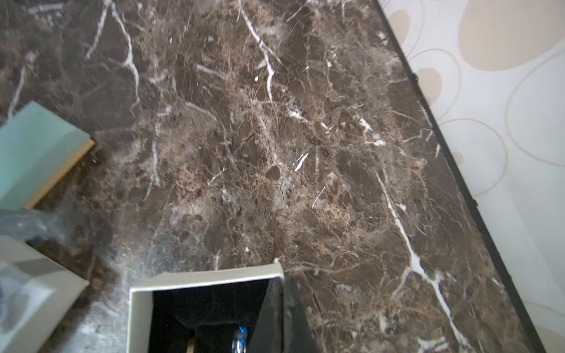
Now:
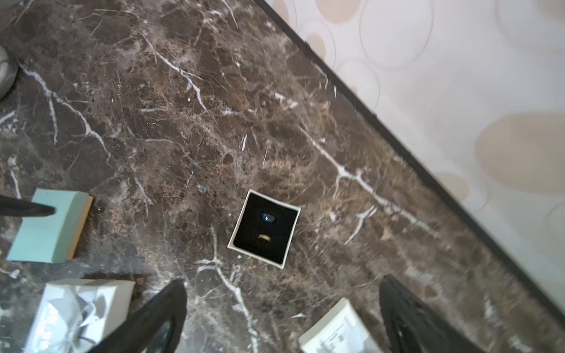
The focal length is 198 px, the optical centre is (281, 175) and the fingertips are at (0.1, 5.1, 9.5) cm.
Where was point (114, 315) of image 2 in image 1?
[28, 333]
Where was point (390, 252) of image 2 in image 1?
out of view
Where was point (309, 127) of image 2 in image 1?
[390, 180]
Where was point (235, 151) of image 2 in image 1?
[286, 167]
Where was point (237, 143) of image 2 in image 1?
[292, 158]
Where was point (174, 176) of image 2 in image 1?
[200, 164]
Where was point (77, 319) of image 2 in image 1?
out of view
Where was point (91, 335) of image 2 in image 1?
out of view
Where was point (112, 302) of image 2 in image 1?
[37, 311]
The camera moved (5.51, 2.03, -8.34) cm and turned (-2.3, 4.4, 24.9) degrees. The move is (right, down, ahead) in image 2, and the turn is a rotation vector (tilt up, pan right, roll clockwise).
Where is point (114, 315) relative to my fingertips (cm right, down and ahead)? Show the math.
Match in image 1: (28, 333)
Lens distortion: small
Without the rotation = (28, 333) rotated by (2.3, -4.4, -24.9) degrees = (94, 432)
Disparity in y = 432 − 315 = 117 px
Pixels from centre = 432 − 175 = 257 px
Depth = (focal length × move down − pixels from centre × move ahead) / disparity = (198 × 2.03 − 257 × (-8.34)) / 117 = (401.94 − (-2143.38)) / 117 = 2545.32 / 117 = 21.8 cm
Right of the camera ≈ -18.5 cm
Down from the camera ≈ 14.4 cm
From the fingertips = (right, down, depth) − fingertips = (-18.5, 14.4, 21.8) − (0.1, 5.1, 9.5) = (-18.6, 9.3, 12.3) cm
Between the fingers? no
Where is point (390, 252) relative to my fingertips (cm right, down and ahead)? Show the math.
Match in image 1: out of view, so can't triangulate
Depth ≈ 27.9 cm
Right of the camera ≈ 15.4 cm
Down from the camera ≈ 10.1 cm
From the fingertips = (right, down, depth) − fingertips = (15.4, 10.1, 27.9) − (0.1, 5.1, 9.5) = (15.3, 5.0, 18.4) cm
Between the fingers? no
